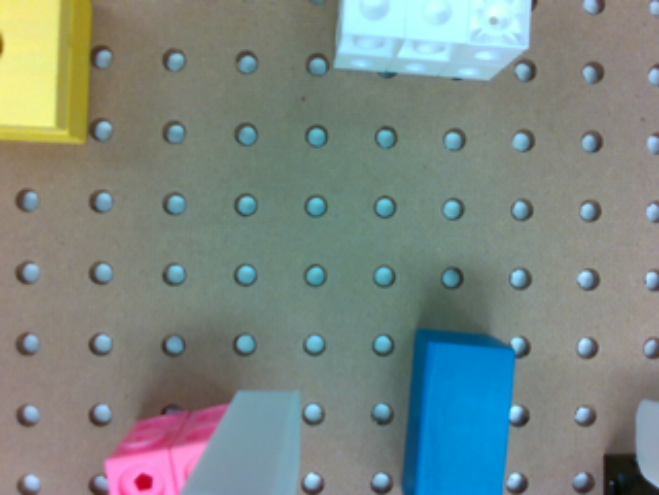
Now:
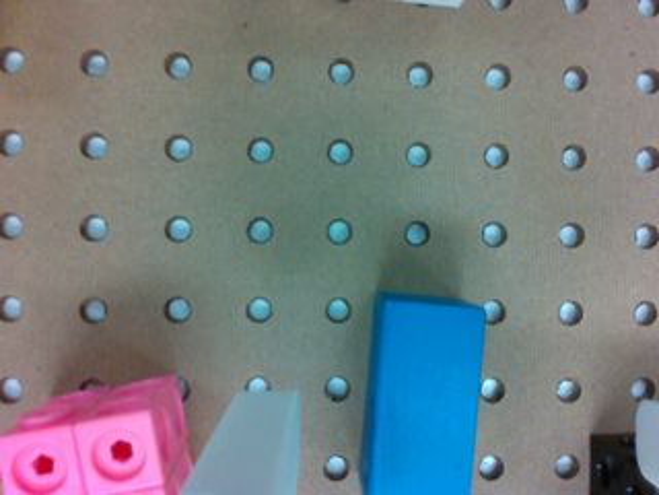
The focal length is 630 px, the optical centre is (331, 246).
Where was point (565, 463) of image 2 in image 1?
[581, 479]
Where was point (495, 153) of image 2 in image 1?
[520, 207]
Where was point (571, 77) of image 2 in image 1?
[588, 139]
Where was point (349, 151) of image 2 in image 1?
[392, 206]
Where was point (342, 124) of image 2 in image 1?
[387, 183]
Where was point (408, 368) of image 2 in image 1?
[449, 400]
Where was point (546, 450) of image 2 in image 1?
[565, 468]
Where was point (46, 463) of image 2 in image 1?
[146, 480]
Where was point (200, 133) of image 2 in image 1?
[265, 191]
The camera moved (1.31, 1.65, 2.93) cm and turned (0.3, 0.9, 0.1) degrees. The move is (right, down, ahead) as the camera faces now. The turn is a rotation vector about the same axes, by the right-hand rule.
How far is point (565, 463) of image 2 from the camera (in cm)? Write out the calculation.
In image 1: (581, 479)
Lens distortion: small
Corrected for the turn = (581, 479) rotated by (-0.3, -0.9, -0.1) degrees = (570, 481)
Shift in y = 481 − 463 = 18 px
Pixels from centre = 481 − 246 = 235 px
Depth = (focal length × move down − pixels from centre × move ahead) / shift = (630 × 1.65 − 235 × 2.93) / 18 = (1039.5 − 688.55) / 18 = 350.95 / 18 = 19.5 cm
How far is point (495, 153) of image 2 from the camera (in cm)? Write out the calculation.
In image 1: (520, 207)
Lens distortion: small
Corrected for the turn = (520, 207) rotated by (-0.3, -0.9, -0.1) degrees = (509, 210)
Shift in y = 210 − 153 = 57 px
Pixels from centre = 210 − 246 = -36 px
Depth = (focal length × move down − pixels from centre × move ahead) / shift = (630 × 1.65 − (-36) × 2.93) / 57 = (1039.5 − (-105.48)) / 57 = 1144.98 / 57 = 20.1 cm
